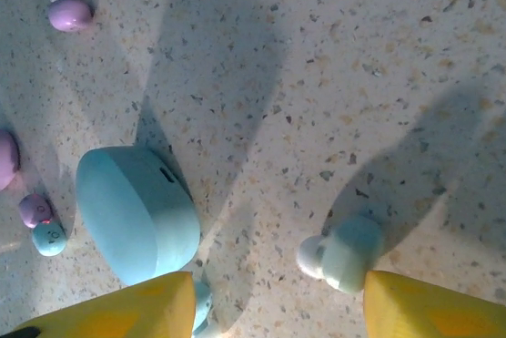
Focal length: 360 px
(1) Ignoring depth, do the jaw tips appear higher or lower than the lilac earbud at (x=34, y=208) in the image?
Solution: lower
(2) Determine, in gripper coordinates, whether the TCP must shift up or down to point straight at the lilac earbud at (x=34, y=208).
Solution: down
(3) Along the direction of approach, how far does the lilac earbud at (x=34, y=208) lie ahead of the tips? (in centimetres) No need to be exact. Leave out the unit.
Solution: 11
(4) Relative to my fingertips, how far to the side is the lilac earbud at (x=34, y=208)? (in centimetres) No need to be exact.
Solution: 15 left
